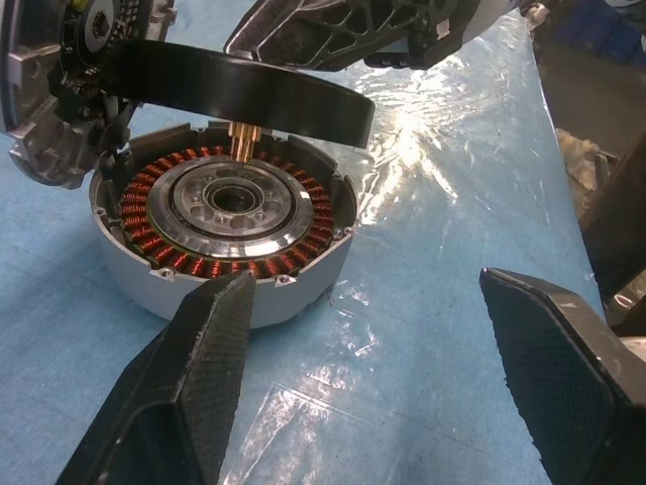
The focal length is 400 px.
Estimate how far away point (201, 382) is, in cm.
6.7
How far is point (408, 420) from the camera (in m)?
0.124
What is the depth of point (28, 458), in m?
0.099
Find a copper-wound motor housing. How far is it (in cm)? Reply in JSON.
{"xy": [187, 214], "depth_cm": 12.7}
